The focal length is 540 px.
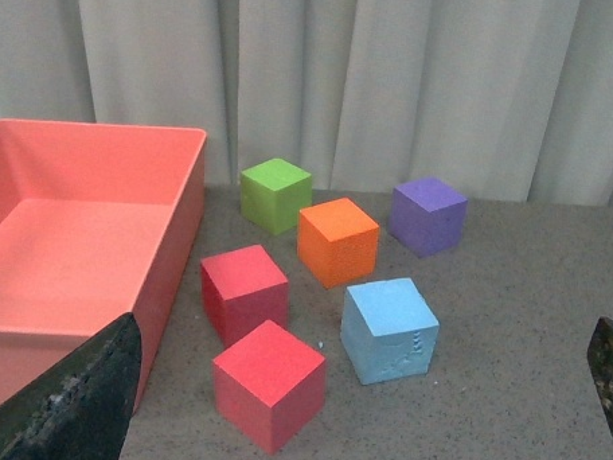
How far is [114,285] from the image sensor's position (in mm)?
534

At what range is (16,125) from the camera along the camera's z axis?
608 mm

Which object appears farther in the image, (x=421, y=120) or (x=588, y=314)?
(x=421, y=120)

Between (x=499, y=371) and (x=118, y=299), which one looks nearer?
(x=499, y=371)

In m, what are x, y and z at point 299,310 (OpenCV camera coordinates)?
(-0.007, 0.077, 0.519)

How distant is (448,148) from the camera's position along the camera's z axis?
2.258 feet

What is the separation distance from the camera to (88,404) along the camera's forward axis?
7.9 centimetres

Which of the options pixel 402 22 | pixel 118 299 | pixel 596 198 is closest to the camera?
pixel 118 299

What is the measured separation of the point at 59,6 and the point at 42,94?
0.358 feet

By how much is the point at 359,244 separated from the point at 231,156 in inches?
10.12

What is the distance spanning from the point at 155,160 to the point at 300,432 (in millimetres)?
369

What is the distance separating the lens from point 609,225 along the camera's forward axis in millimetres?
689

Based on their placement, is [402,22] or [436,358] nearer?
[436,358]

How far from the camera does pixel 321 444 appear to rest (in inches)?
15.56

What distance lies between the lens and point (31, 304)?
1.661 ft

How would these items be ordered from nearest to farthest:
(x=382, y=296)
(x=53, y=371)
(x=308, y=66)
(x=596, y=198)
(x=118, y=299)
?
(x=53, y=371) → (x=382, y=296) → (x=118, y=299) → (x=308, y=66) → (x=596, y=198)

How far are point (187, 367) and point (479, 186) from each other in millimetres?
454

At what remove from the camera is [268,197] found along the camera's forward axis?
0.605 meters

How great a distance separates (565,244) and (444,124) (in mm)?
207

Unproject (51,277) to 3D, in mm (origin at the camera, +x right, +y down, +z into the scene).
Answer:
(-256, 48, 539)

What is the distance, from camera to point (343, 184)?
28.31 inches

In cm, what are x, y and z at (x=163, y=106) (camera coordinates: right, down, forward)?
(-17.8, -15.3, 66.9)

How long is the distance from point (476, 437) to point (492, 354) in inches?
3.82
